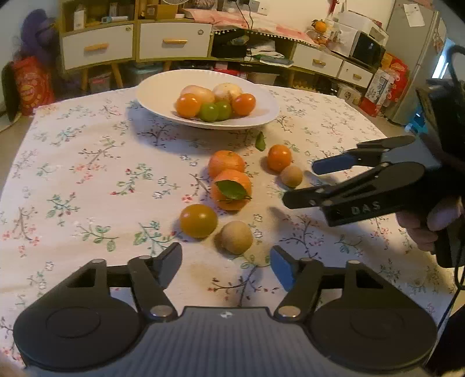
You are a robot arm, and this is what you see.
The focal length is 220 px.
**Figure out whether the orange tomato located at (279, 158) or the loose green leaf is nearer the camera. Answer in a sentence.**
The orange tomato is closer.

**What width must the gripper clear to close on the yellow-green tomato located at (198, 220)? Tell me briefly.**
Best guess: 31 mm.

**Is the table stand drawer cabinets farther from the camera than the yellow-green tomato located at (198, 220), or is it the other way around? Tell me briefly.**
Probably the table stand drawer cabinets.

